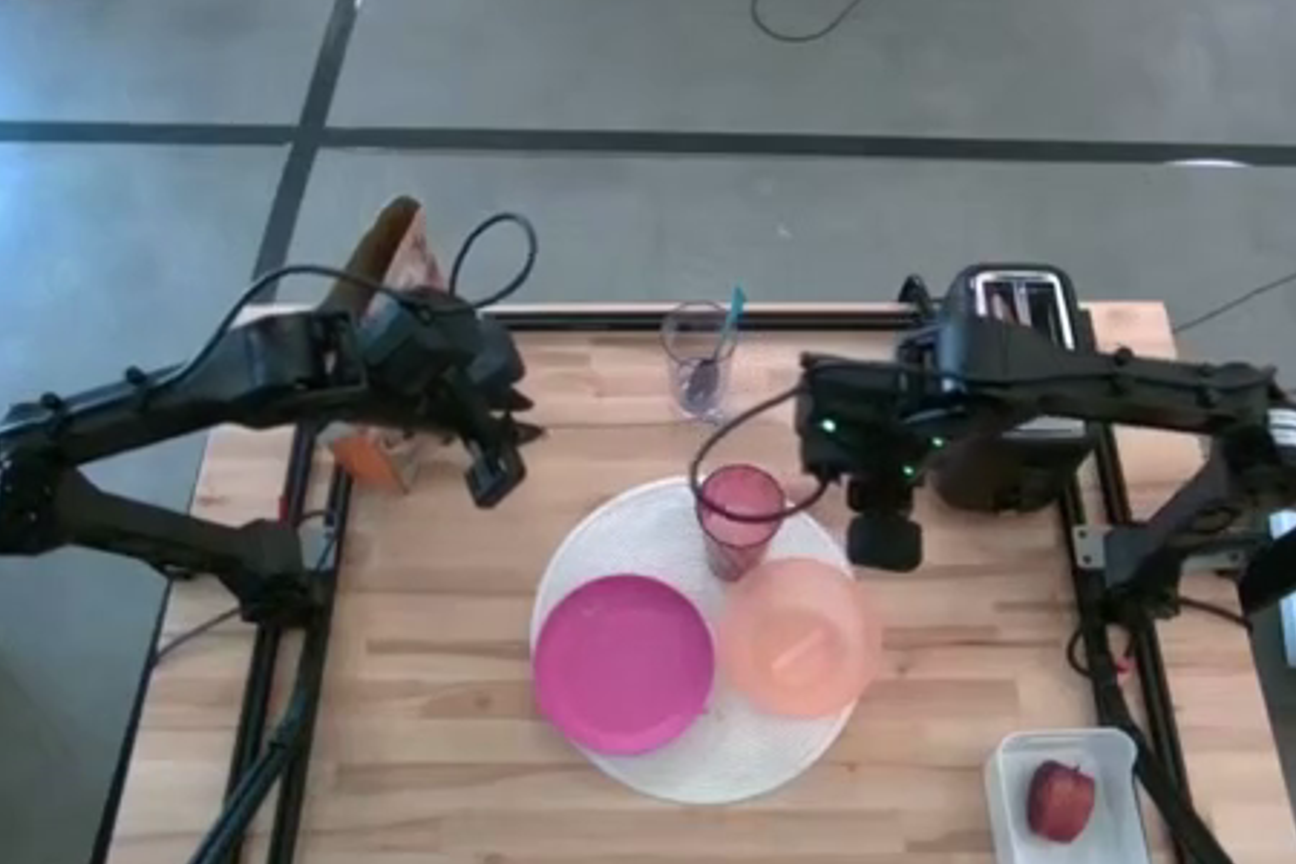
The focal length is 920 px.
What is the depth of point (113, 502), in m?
0.772
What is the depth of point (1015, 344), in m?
0.610
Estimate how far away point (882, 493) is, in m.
0.770
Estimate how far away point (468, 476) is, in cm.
76.5
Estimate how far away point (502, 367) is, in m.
0.732
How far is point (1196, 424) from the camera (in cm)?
63.5
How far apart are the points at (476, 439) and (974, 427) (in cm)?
39.9
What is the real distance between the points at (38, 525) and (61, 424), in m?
0.091
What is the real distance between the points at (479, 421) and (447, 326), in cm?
13.5
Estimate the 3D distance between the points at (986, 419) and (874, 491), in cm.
16.3
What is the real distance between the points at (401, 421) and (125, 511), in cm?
26.8
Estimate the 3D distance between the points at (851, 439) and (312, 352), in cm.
41.5
